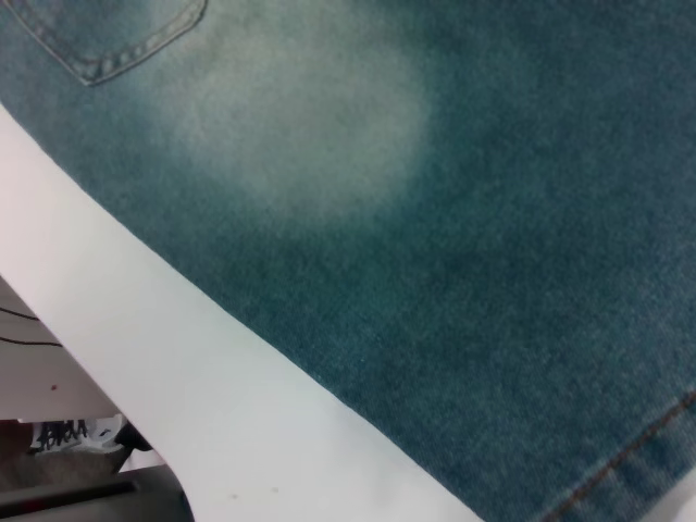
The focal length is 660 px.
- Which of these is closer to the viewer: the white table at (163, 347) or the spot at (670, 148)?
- The spot at (670, 148) is closer to the camera.
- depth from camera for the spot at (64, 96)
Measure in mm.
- Approximately 348 millimeters.
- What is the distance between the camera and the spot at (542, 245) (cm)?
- Roughly 23.5 centimeters from the viewpoint.
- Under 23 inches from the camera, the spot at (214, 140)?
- yes
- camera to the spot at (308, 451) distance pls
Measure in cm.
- Around 25.9 centimeters.
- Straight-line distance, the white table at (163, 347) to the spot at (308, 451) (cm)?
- The distance is about 8.2 centimeters.
